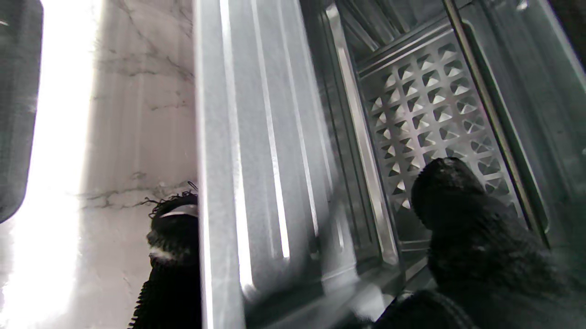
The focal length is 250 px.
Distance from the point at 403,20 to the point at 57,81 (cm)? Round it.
29 centimeters

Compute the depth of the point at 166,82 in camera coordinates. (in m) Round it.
0.16 meters

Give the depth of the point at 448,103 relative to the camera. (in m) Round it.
0.26 meters

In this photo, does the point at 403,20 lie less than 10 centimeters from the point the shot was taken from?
no

